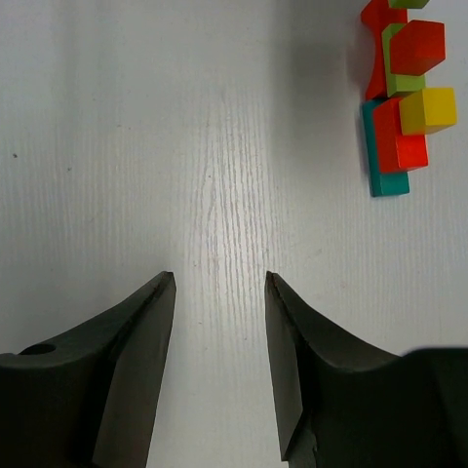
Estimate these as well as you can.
Could you work out how far sideways the hand must move to line up with the yellow cube? (in mm)
Answer:
131 mm right
distance from camera to the yellow cube? (in mm)
Answer:
245 mm
How far does the arm still need to advance before the fingertips are even with the teal bar located at (385, 184)? (in mm)
Answer:
137 mm
Is the teal bar located at (385, 184) sitting left or right of the fingertips?
Answer:
right
